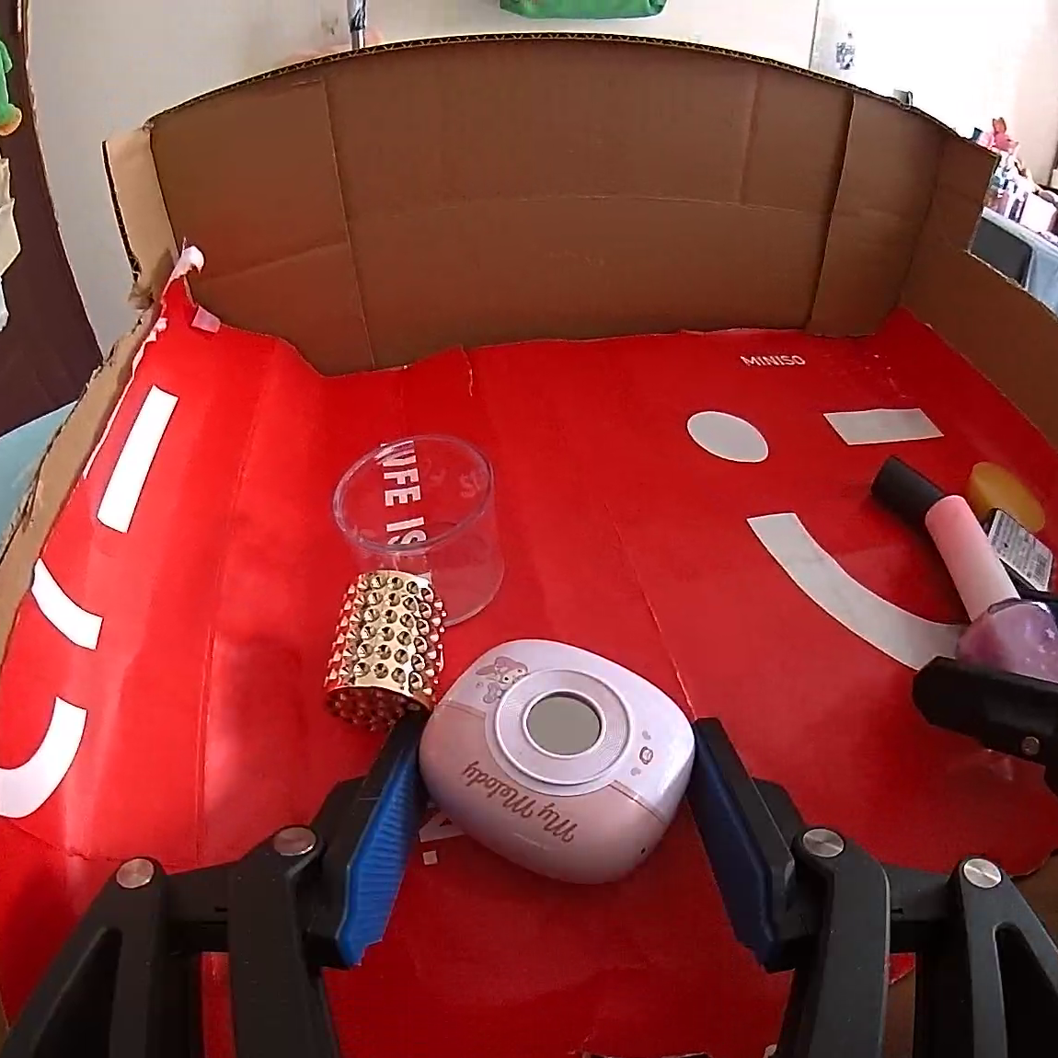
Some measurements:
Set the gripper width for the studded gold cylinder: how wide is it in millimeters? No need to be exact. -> 24 mm.
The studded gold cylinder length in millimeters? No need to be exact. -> 36 mm.
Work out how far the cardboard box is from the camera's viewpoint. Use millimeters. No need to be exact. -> 170 mm.
